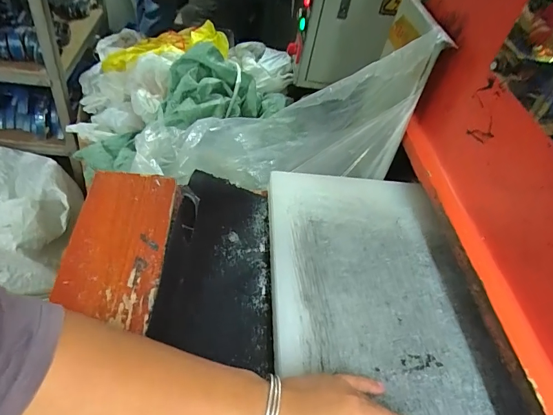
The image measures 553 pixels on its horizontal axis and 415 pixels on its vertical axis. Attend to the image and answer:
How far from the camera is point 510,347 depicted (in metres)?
0.375

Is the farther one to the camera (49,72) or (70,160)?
(70,160)

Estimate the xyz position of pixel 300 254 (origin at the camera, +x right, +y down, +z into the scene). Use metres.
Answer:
(0.030, 0.057, 0.480)

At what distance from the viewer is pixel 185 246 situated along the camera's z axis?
1.557ft

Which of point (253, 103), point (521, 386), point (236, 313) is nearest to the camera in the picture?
point (521, 386)

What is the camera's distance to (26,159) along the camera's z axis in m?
1.266

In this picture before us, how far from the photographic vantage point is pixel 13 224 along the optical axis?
1.148m

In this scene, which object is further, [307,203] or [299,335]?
[307,203]

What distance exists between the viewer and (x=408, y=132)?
0.574m

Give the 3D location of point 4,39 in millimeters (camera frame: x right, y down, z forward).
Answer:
(-727, -449, 1046)

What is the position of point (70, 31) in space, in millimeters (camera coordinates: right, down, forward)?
(-608, -521, 1158)

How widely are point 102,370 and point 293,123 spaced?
542mm

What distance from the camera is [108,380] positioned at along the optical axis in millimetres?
275

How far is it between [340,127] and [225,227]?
260 mm

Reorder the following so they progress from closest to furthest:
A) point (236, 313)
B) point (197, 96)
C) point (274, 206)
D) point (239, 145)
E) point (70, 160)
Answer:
point (236, 313) < point (274, 206) < point (239, 145) < point (197, 96) < point (70, 160)

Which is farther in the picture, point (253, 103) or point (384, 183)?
point (253, 103)

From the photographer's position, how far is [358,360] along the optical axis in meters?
0.406

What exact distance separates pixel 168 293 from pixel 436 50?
1.487 feet

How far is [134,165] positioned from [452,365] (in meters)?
0.571

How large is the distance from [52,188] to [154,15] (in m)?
0.732

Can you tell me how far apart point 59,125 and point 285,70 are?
0.766 meters

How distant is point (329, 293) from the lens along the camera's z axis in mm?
454

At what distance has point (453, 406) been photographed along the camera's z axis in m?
0.387
